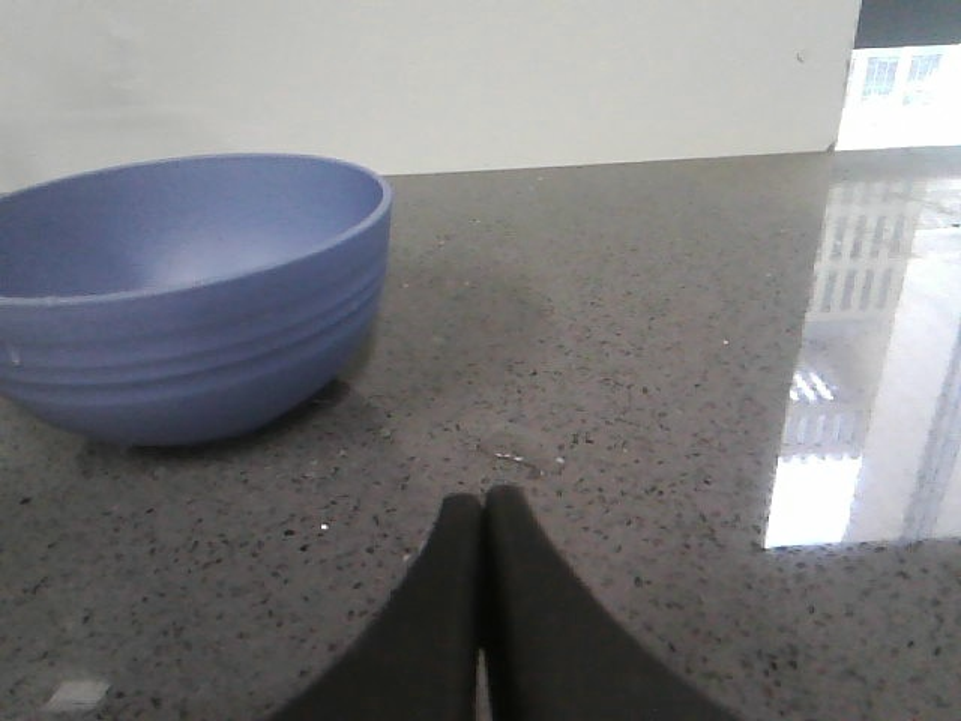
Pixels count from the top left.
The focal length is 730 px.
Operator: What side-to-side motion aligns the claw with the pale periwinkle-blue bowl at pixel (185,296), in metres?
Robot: 0.075 m left, approximately.
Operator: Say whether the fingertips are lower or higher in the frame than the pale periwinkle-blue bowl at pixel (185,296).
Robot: The fingertips are lower in the frame.
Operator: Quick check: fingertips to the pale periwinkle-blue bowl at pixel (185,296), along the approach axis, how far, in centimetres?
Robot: Still 8.1 cm.
